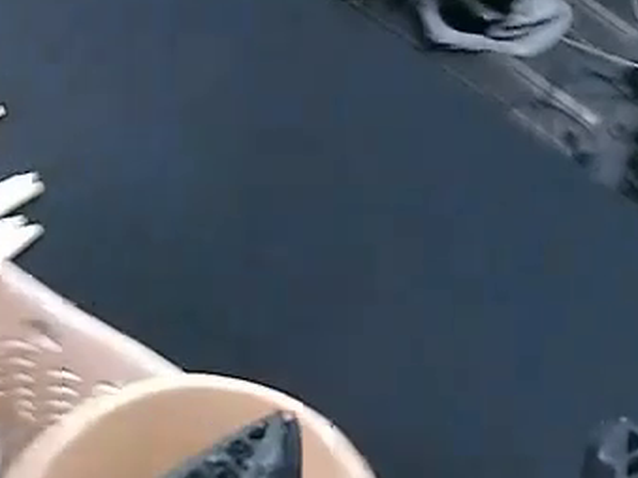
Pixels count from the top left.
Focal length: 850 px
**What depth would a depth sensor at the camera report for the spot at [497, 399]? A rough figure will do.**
15 inches

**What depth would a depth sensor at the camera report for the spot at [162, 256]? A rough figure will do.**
15 inches

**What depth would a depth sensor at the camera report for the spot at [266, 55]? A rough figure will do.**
17 inches

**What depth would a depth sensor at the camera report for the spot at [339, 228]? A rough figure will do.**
15 inches

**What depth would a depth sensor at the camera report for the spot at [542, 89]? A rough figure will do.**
50 inches

